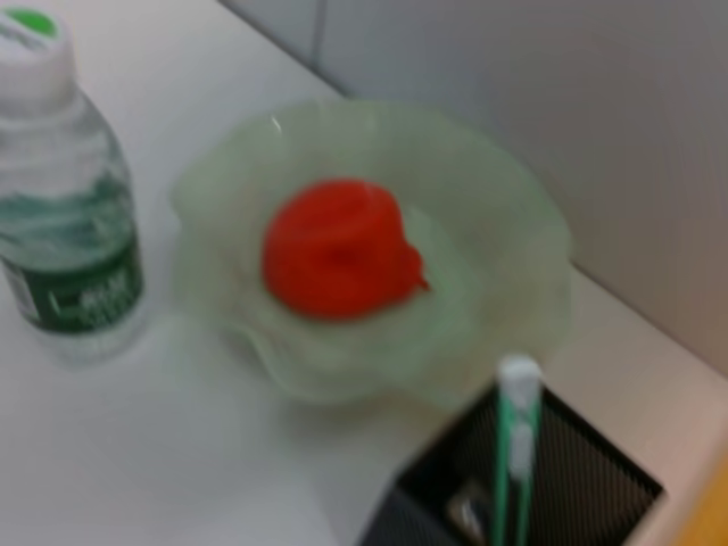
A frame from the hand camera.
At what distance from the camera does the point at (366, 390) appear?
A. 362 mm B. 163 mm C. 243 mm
A. 362 mm
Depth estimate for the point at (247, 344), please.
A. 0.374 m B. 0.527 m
A. 0.374 m
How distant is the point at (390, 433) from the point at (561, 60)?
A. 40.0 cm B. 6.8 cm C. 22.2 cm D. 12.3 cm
C. 22.2 cm
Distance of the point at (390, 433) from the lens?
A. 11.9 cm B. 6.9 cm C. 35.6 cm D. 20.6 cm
C. 35.6 cm
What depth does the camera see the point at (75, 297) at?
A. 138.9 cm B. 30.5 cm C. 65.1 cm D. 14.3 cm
B. 30.5 cm
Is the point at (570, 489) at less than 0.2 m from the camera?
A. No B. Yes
A. No
